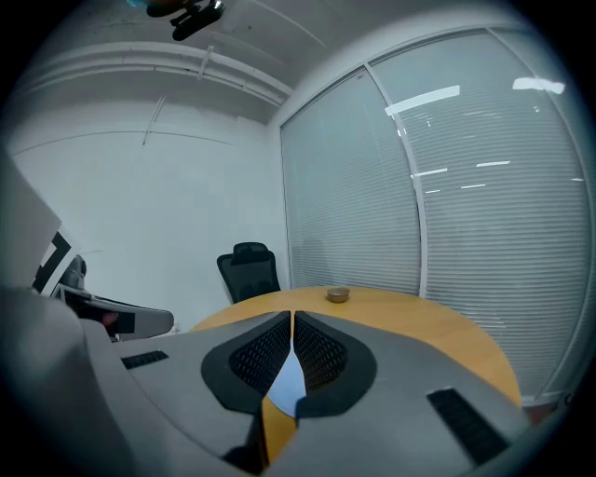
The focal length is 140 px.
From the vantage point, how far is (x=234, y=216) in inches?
48.91

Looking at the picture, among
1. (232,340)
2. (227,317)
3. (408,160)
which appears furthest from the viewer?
(408,160)

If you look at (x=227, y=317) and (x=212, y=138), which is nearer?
(x=227, y=317)

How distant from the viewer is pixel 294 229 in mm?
1287

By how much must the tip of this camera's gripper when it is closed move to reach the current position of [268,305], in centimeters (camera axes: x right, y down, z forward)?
(-12.4, 24.1, 50.0)

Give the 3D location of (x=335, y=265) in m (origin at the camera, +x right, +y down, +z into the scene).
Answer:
(0.274, 0.171, 0.974)

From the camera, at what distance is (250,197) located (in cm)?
134.9

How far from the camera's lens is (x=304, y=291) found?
30.55 inches

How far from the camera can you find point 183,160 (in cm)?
94.3

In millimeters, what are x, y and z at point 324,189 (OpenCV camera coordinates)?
(205, -386, 1007)

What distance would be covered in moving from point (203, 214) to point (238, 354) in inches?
51.36

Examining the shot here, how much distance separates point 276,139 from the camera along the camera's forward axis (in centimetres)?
138.4

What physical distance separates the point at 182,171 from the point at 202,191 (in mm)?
254

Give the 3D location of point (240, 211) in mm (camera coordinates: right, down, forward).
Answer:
(-543, -280, 1284)

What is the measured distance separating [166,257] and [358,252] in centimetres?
140.6

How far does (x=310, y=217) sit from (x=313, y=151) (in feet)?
1.840

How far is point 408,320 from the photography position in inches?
14.13

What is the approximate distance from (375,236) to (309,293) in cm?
49.8

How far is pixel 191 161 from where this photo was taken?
987mm

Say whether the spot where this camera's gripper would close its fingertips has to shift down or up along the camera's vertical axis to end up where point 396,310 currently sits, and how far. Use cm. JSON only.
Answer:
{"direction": "down", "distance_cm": 21.2}

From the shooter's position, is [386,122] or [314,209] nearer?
[386,122]

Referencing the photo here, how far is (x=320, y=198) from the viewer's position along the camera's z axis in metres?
1.040

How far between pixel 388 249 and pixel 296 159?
42.60 inches

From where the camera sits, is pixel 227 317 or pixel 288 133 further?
pixel 288 133

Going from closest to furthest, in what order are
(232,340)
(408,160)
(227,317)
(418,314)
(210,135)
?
(232,340), (418,314), (227,317), (408,160), (210,135)

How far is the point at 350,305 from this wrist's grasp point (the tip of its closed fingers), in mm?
546

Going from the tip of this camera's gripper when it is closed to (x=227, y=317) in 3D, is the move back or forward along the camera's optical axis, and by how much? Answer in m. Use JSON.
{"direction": "forward", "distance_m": 0.384}
